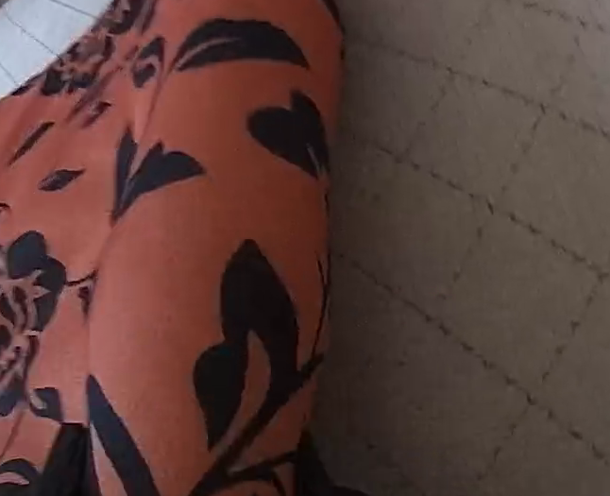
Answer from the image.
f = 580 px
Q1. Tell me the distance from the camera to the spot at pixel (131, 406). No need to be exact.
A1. Approximately 9 centimeters

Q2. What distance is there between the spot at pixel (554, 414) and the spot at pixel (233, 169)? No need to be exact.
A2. Approximately 9 centimeters

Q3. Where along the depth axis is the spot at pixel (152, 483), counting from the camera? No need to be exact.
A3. Approximately 8 centimeters

